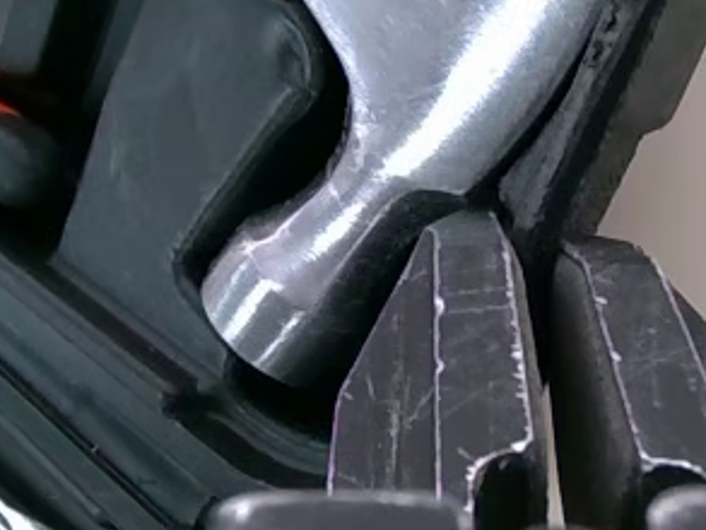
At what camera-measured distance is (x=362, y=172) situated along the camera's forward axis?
0.347 ft

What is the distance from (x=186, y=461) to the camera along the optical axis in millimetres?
116

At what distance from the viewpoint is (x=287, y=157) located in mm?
113

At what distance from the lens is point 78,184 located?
0.13 meters

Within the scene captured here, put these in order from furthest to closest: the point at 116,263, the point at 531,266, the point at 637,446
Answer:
the point at 116,263 → the point at 531,266 → the point at 637,446

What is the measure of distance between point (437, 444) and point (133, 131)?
73mm

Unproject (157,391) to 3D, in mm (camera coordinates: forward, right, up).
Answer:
(118, -23, -15)

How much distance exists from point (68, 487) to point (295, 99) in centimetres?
6.2

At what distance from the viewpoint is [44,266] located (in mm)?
132

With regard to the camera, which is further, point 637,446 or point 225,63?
point 225,63

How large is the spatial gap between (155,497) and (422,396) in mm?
62

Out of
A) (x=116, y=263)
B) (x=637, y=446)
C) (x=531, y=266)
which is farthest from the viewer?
(x=116, y=263)

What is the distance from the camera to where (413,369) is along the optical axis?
0.07m

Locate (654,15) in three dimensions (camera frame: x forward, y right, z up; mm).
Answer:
(94, 31, 26)

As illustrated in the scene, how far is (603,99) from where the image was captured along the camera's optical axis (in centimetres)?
10.2

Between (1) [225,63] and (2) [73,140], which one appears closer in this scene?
(1) [225,63]

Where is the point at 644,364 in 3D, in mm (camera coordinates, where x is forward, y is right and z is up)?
(71, 22, -8)

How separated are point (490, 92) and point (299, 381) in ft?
0.14

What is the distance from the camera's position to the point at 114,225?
12.6 centimetres

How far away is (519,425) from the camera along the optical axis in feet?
0.21

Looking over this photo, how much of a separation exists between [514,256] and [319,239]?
0.03 meters

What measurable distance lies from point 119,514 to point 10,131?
53 mm
